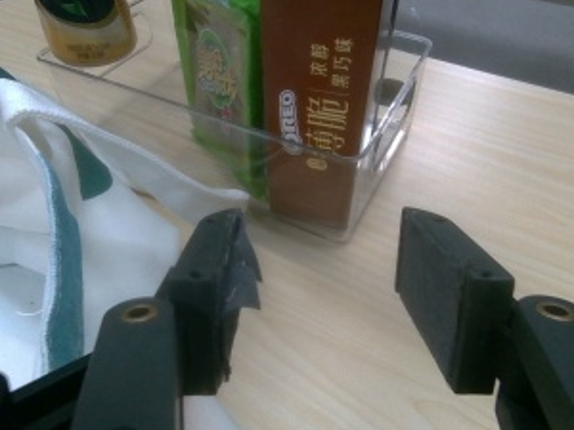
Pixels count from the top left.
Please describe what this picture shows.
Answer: The picture shows the dark jaws of a gripper in front of a clear plastic container holding packaged goods, with a white and green fabric item to the left.
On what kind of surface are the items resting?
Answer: A light wood-grain tabletop
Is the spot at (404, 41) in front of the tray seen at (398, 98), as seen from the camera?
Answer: No
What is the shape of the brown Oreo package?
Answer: The brown package is a rectangular box.
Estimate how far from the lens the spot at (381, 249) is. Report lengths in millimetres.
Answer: 279 millimetres
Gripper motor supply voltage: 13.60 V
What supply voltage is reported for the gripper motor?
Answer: The reported gripper motor supply voltage is 13.60 V.
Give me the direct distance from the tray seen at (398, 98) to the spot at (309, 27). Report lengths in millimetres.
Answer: 100 millimetres
